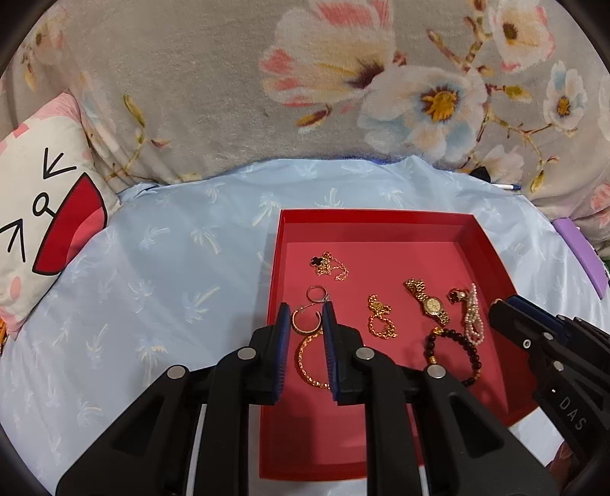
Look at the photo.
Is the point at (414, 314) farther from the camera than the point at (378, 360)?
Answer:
Yes
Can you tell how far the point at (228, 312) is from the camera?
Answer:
216 millimeters
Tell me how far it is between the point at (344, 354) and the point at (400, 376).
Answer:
22 millimeters
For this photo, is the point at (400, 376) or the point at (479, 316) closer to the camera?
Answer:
The point at (400, 376)
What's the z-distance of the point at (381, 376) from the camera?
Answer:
64 millimeters
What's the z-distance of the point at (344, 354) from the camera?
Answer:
78 millimeters
